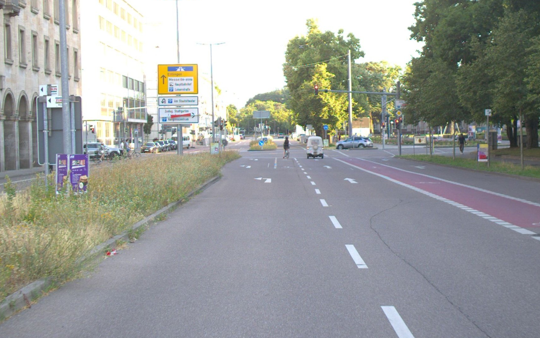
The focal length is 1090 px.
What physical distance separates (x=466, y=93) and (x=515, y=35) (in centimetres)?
1982

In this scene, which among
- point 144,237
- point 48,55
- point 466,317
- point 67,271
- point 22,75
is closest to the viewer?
point 466,317

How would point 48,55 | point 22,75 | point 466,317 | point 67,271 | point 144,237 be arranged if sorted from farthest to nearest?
point 48,55 > point 22,75 > point 144,237 > point 67,271 > point 466,317

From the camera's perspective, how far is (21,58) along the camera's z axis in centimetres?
6591

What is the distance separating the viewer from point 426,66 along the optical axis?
257ft

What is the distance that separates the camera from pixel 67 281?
1127 cm

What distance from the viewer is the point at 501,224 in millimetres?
20574

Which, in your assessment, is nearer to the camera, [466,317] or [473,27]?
[466,317]

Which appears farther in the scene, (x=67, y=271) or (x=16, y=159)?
(x=16, y=159)

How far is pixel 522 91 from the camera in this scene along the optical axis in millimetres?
47824

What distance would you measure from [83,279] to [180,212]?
11613mm

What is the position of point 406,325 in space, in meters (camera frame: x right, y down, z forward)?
(1.16, 1.32, 9.22)

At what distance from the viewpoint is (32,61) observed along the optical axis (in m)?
69.3

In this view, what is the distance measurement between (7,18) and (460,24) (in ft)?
90.4

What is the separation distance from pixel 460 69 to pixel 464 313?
62852 millimetres

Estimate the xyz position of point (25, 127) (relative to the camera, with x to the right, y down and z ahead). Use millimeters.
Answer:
(-14984, -2514, 66752)

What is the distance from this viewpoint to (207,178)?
33.1 metres

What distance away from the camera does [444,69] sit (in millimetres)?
68610

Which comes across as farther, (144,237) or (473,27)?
(473,27)

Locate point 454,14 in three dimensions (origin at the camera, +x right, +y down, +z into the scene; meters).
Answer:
(11.82, -9.85, 69.39)

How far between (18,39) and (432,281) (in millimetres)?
56851

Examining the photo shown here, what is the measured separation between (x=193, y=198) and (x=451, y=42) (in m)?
47.1

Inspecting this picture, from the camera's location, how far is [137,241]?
1644 cm
